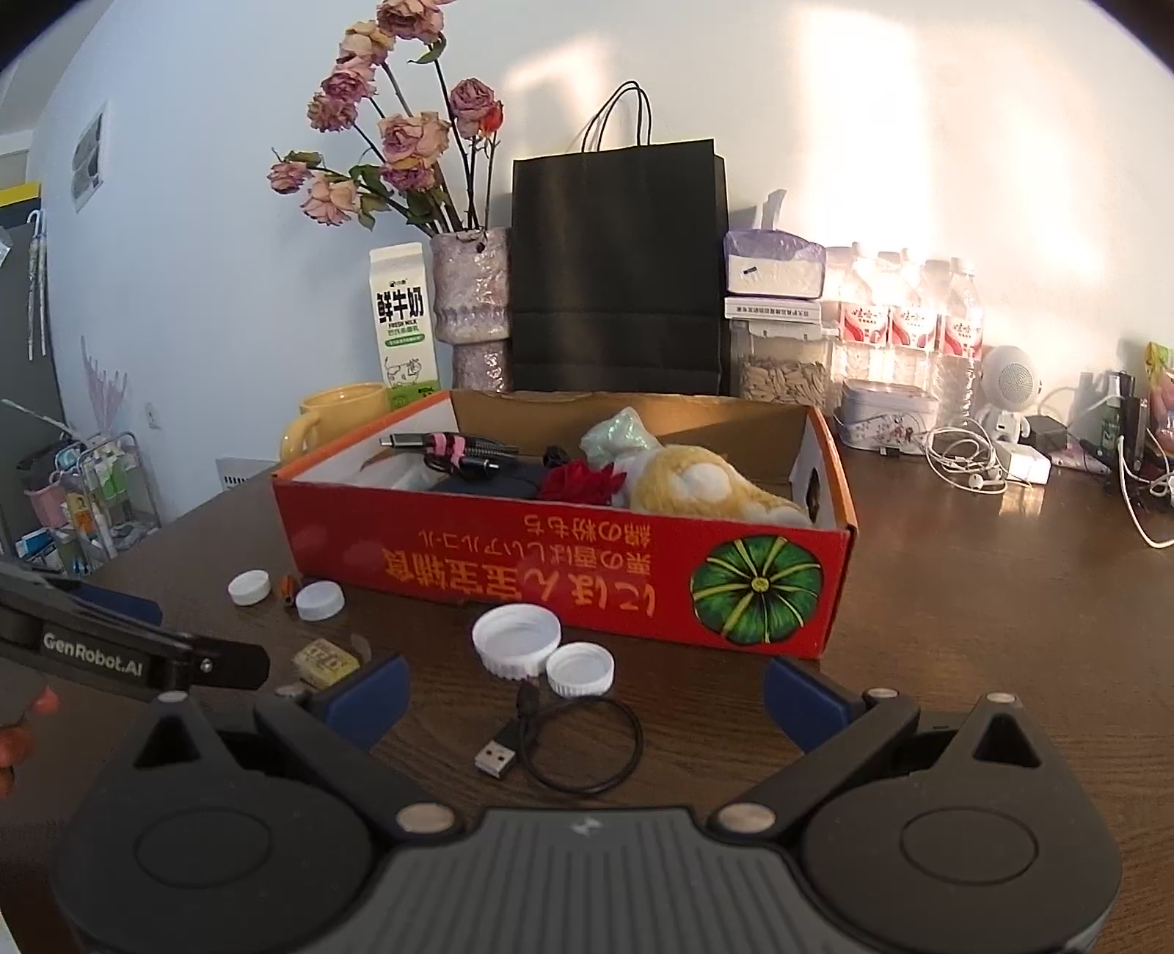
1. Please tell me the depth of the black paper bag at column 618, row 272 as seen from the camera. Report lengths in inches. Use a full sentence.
Looking through the camera, the black paper bag at column 618, row 272 is about 22.3 in away.
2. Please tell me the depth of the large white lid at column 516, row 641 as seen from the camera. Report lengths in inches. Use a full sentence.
Looking through the camera, the large white lid at column 516, row 641 is about 9.8 in away.
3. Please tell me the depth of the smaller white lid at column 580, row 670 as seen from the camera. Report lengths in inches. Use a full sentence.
Looking through the camera, the smaller white lid at column 580, row 670 is about 9.3 in away.
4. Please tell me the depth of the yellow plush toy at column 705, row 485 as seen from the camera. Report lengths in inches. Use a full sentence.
Looking through the camera, the yellow plush toy at column 705, row 485 is about 10.3 in away.
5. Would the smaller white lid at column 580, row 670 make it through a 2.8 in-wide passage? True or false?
True
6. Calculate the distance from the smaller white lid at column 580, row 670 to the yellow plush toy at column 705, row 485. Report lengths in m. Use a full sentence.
The smaller white lid at column 580, row 670 and the yellow plush toy at column 705, row 485 are 0.106 m apart.
